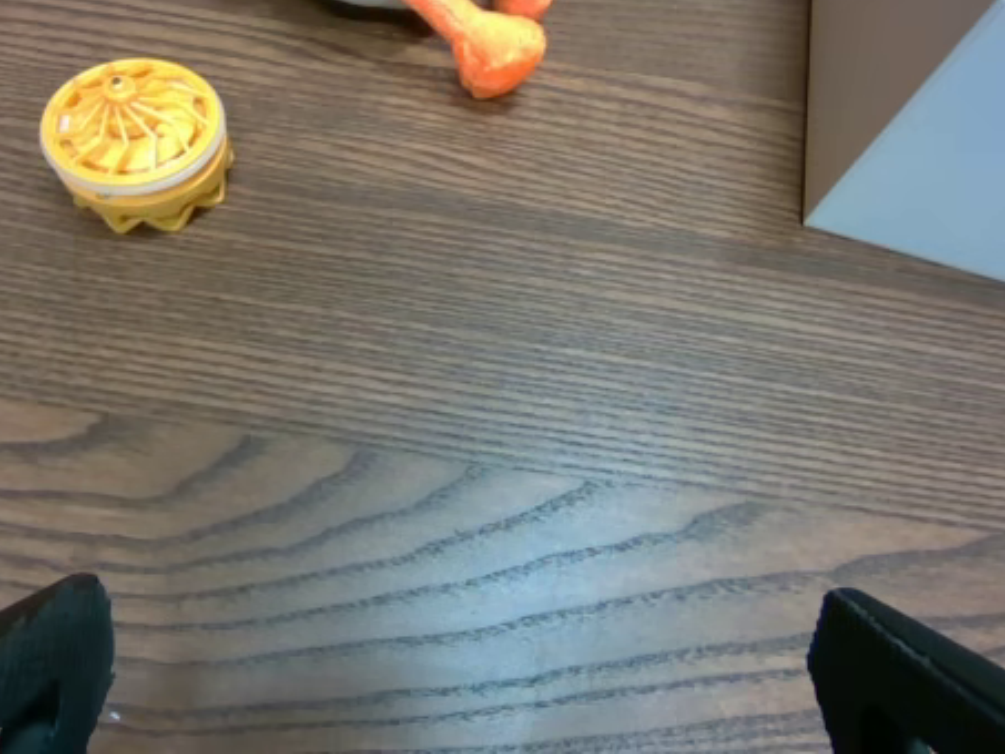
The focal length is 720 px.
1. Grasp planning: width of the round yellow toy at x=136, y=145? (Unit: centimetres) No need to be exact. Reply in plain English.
In reality, the round yellow toy at x=136, y=145 is 5 centimetres wide.
